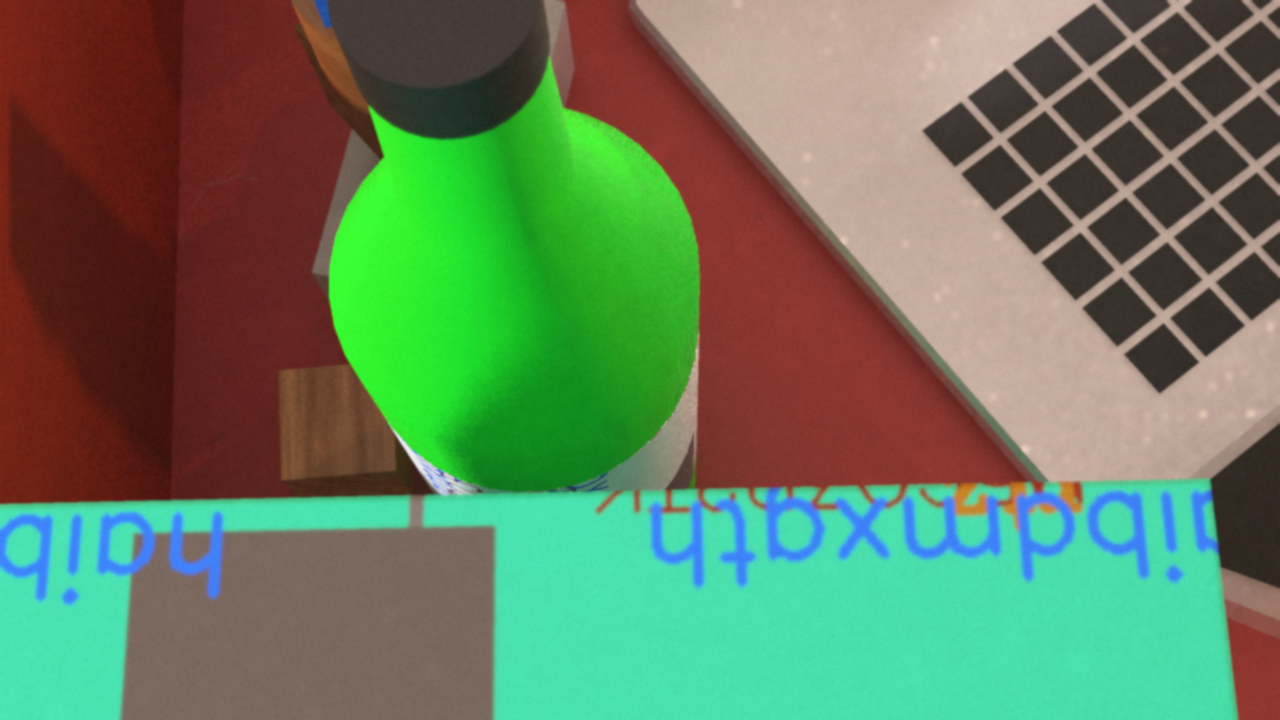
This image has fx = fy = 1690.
distance from camera to the bottle at pixel (511, 264): 30 cm
the spot at pixel (551, 1) camera distance: 52 cm
the cube at pixel (337, 437) camera range: 50 cm
the spot at pixel (474, 192) z-depth: 27 cm
